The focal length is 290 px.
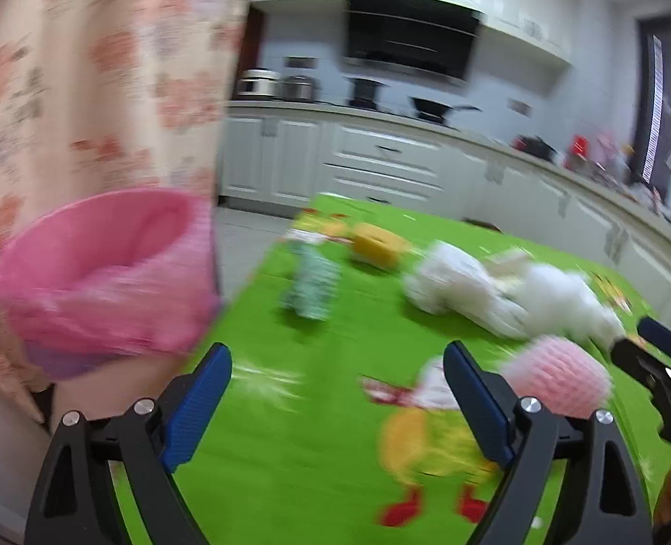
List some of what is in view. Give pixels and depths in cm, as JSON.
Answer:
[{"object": "pink-lined bin", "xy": [102, 279], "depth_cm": 13.4}]

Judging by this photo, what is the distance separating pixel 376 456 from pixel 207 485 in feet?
0.344

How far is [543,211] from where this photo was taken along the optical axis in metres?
1.330

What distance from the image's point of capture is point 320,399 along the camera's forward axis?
191 millimetres

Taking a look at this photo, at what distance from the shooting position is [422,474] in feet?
0.476

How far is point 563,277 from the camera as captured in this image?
0.794 ft

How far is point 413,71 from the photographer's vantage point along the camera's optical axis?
5.656 feet

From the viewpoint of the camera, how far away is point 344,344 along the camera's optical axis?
0.780 ft

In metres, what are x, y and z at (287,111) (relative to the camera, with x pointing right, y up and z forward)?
(-0.295, 0.980, 1.585)

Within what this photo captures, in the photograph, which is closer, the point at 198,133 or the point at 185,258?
the point at 185,258

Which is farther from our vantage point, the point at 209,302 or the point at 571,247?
the point at 571,247

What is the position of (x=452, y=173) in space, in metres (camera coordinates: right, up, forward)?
(0.691, 0.583, 1.567)

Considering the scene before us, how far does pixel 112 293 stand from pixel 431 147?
1.715 m

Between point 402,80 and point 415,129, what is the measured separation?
25.81 inches

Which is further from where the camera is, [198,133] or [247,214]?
[247,214]

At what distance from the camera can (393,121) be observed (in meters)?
1.489

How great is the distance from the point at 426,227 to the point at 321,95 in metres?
1.962

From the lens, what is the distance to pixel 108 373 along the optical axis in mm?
151
